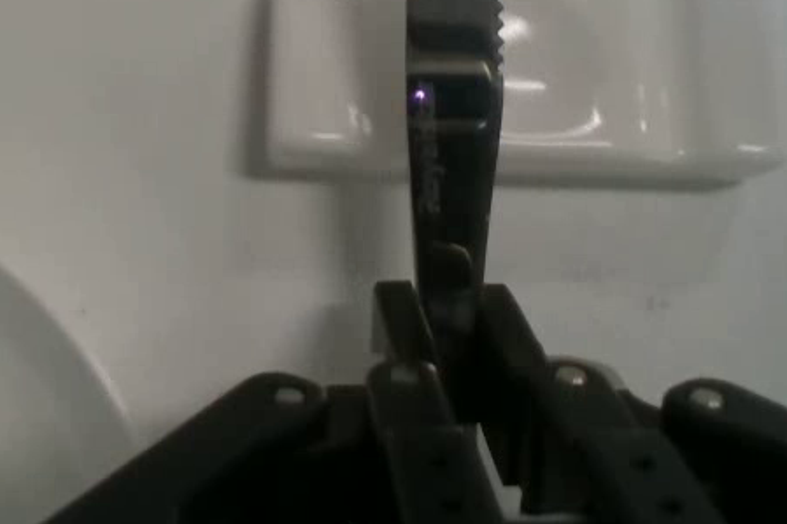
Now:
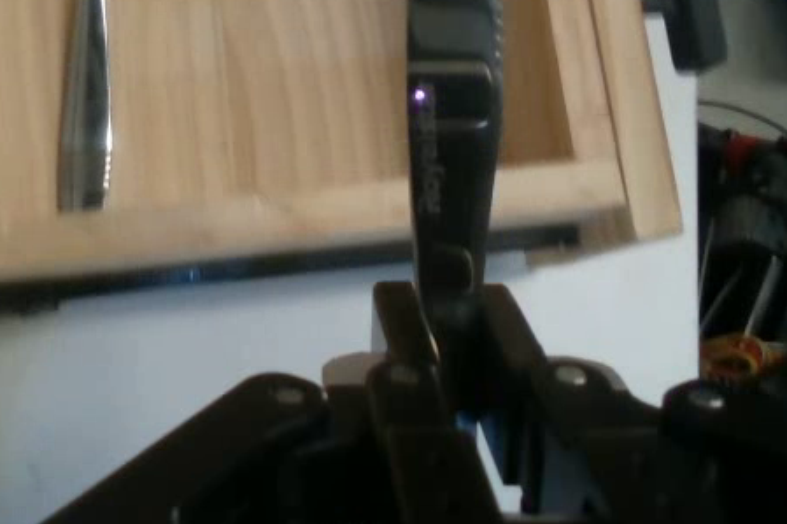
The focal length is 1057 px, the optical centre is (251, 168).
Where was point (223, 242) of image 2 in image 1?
out of view
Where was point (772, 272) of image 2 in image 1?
out of view
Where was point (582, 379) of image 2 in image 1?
on the gripper
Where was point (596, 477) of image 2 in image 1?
on the gripper
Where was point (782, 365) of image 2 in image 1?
out of view
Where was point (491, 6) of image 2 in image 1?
moved
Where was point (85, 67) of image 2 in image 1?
out of view
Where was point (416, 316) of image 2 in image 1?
on the gripper
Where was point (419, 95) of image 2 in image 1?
moved
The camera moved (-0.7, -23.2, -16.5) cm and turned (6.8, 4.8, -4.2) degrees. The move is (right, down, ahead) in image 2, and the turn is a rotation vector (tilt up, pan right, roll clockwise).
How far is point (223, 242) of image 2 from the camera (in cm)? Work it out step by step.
Match in image 1: out of view, so can't triangulate
Depth by eye ≈ 32.4 cm
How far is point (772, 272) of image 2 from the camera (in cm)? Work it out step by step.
Match in image 1: out of view, so can't triangulate
Depth by eye ≈ 73.4 cm
